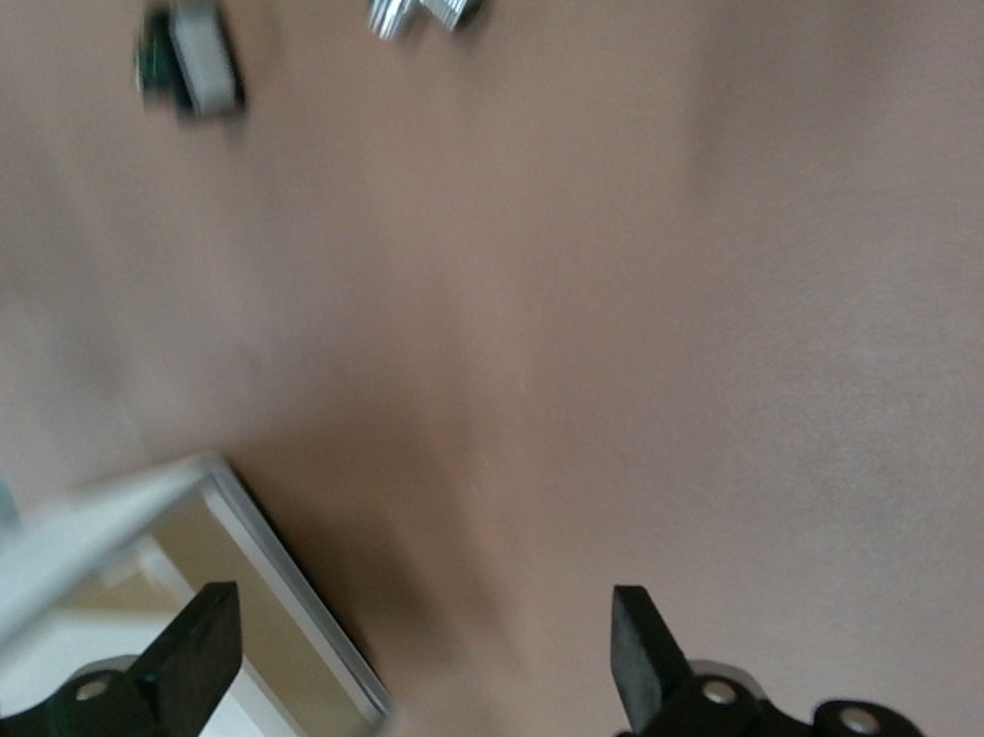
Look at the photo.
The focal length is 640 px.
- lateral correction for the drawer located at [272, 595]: 14.2 centimetres left.
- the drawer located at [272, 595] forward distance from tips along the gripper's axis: 32.3 centimetres.
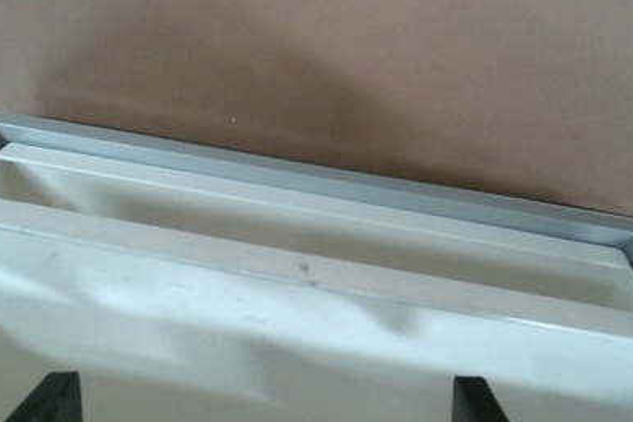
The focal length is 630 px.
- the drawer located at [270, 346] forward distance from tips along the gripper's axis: 2.0 centimetres.
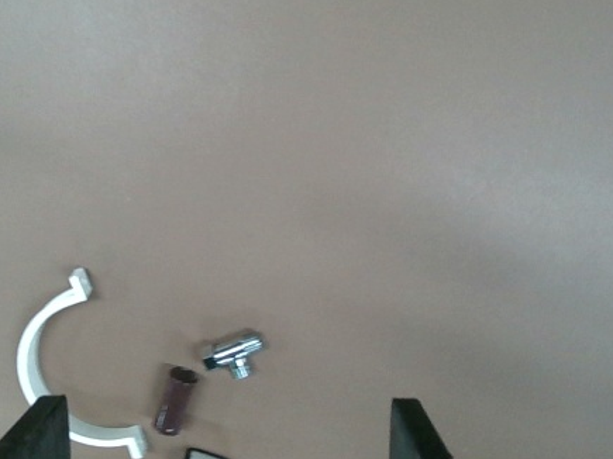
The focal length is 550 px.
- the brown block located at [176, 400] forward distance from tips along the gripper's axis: 35.9 centimetres.
